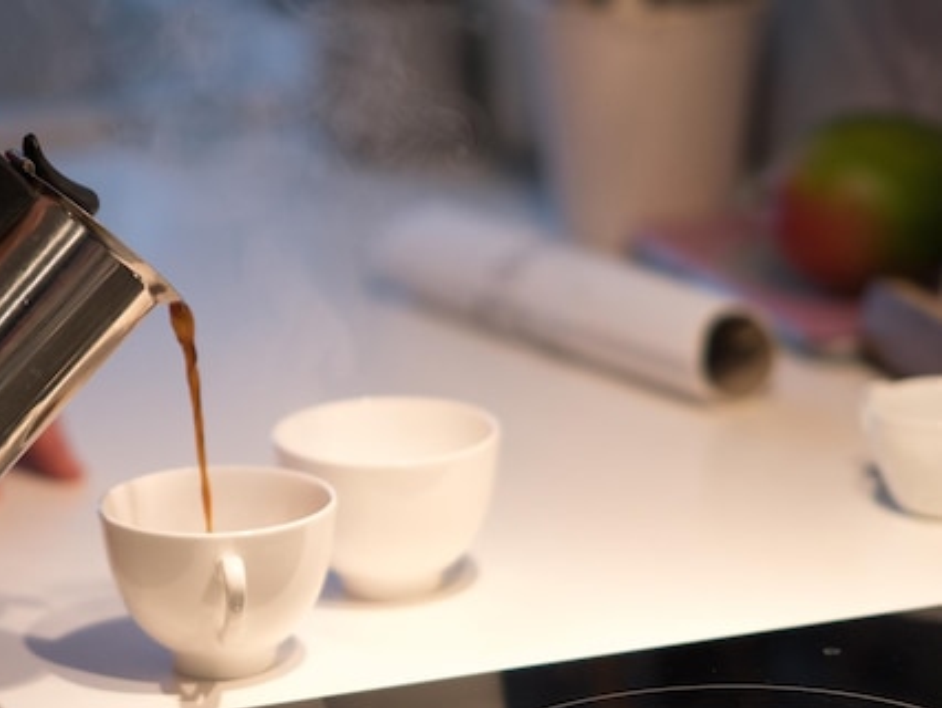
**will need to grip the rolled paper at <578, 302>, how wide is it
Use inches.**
Approx. 2in

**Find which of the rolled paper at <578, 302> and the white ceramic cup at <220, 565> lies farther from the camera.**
The rolled paper

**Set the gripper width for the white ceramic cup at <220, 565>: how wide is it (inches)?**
Approx. 3in

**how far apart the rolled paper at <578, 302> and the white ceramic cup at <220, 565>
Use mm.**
Approx. 516mm

